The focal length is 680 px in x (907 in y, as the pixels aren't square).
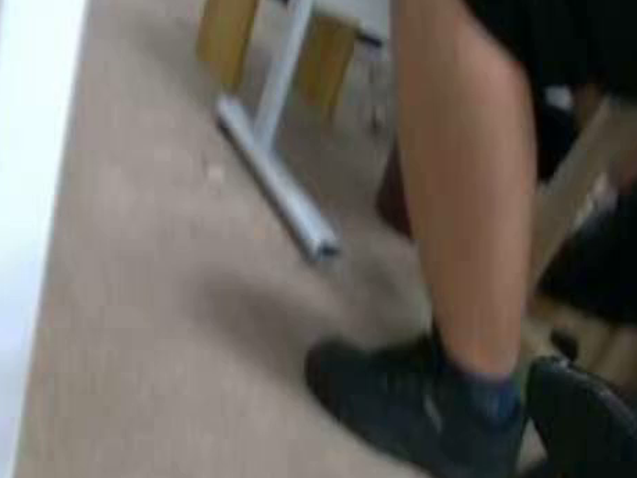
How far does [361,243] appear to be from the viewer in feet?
4.48

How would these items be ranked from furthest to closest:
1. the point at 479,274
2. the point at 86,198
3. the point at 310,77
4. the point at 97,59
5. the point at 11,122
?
the point at 310,77 > the point at 97,59 > the point at 86,198 > the point at 479,274 > the point at 11,122

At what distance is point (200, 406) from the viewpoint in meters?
0.74

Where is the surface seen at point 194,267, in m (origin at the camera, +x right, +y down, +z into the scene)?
(-0.183, 0.032, 0.986)

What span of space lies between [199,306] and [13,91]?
0.73m

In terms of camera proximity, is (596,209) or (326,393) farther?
(596,209)

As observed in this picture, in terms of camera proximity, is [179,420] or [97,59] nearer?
[179,420]

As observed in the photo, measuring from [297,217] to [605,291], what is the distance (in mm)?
491

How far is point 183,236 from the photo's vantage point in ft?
3.40

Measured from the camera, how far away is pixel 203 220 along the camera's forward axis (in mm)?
1113

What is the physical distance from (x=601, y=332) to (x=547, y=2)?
0.46 metres

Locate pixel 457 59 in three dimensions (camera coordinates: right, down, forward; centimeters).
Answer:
(13.1, -13.0, 72.0)

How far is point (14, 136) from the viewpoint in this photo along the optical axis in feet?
0.65

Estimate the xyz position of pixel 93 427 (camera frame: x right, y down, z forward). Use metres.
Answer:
(-0.222, 0.140, 0.636)

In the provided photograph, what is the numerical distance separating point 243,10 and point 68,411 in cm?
125.8

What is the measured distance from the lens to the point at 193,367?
793mm

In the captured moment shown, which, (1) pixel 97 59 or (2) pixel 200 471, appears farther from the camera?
(1) pixel 97 59

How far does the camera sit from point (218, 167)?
1.33 meters

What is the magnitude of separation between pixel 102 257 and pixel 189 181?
0.34m

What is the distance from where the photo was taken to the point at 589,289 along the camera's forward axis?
1.01m

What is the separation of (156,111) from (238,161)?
19.0 cm

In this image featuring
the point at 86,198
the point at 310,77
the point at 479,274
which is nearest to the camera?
the point at 479,274

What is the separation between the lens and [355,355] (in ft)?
2.99
